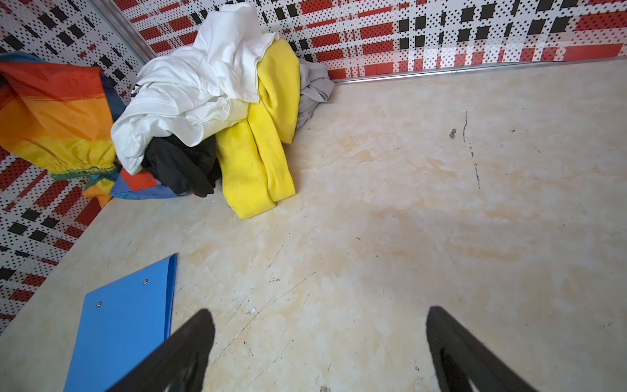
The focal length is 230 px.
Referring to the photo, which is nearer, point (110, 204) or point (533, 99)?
point (533, 99)

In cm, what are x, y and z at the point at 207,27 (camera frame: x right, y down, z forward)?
(-17.7, -26.6, 38.9)

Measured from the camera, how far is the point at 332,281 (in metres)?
0.30

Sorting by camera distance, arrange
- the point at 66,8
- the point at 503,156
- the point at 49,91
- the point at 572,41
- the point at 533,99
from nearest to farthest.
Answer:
1. the point at 503,156
2. the point at 533,99
3. the point at 572,41
4. the point at 49,91
5. the point at 66,8

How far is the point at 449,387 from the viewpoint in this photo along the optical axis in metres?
0.08

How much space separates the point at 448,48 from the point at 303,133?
0.33m

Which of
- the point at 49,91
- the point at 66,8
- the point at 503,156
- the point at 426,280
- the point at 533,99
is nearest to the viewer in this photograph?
the point at 426,280

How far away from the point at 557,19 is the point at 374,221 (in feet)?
1.43

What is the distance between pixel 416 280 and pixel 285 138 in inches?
12.10

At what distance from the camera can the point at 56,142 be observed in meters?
0.45

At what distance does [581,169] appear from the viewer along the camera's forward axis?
0.884 ft

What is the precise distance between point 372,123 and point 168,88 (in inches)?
13.66

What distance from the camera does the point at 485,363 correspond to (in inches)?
2.58

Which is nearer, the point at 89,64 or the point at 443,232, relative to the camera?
the point at 443,232

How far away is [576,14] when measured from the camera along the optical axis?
34.3 centimetres

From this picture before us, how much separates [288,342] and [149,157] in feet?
1.09

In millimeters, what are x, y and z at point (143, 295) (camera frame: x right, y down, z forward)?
(-269, 147, 376)

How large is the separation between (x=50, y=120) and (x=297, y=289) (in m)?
0.53

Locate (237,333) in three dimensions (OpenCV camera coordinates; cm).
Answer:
(-9.9, 16.8, 30.6)

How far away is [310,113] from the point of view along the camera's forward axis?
0.48m

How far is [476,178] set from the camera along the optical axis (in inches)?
12.10

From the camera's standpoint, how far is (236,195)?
1.220ft

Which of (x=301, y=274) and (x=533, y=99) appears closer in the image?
(x=301, y=274)
